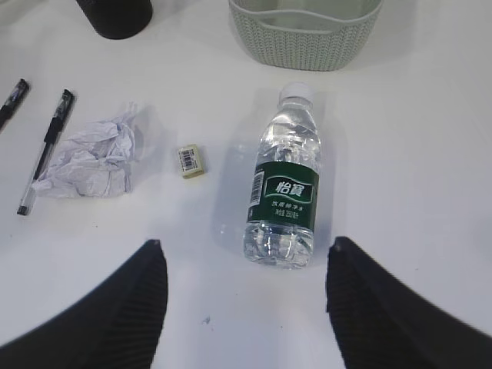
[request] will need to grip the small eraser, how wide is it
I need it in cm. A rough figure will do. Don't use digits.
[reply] Two centimetres.
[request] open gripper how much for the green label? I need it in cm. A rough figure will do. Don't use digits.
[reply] Six centimetres.
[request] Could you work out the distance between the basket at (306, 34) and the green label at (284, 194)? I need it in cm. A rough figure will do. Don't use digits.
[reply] Sixteen centimetres.
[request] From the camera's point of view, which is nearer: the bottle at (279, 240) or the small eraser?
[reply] The bottle.
